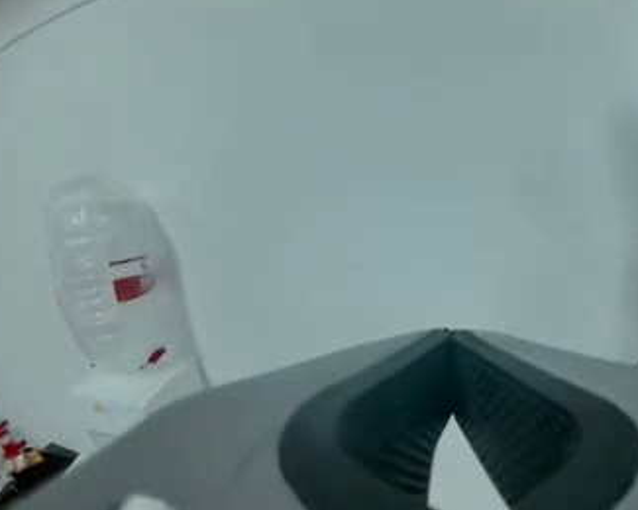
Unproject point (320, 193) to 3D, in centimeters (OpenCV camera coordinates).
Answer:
(0.1, -16.9, 83.7)

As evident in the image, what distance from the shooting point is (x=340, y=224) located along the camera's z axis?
841 millimetres

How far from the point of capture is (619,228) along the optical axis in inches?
26.13

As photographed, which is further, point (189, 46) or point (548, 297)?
point (189, 46)

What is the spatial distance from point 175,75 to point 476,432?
1.123m

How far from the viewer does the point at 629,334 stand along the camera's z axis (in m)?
0.715

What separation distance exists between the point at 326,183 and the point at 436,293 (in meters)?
0.445

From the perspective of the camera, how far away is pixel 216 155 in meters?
0.881

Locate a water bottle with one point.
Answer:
[110,277]

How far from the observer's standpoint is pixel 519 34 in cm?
62.5

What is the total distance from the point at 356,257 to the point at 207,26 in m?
0.877

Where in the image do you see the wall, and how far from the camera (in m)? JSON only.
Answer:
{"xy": [405, 73], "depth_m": 0.733}

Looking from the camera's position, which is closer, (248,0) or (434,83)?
(434,83)

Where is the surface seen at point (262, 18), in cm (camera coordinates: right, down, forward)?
(-24.0, -70.7, 79.3)

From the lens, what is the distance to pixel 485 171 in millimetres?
734

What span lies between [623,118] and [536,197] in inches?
20.10

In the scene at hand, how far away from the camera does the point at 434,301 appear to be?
826mm

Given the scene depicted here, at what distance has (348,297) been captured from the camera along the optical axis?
2.856 ft
